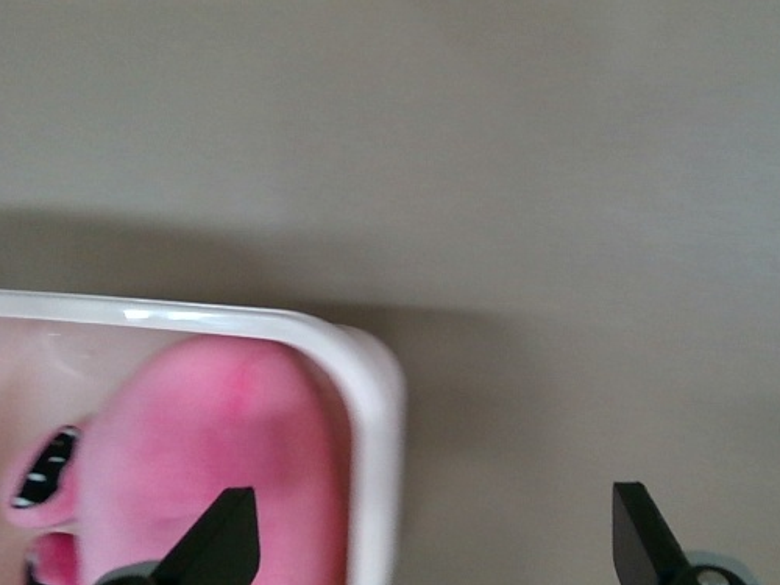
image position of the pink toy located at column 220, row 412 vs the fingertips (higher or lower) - higher
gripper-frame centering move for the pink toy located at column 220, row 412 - left: 11.6 centimeters, down: 2.5 centimeters
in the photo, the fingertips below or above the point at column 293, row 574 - above
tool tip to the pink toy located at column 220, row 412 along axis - 13.7 centimeters
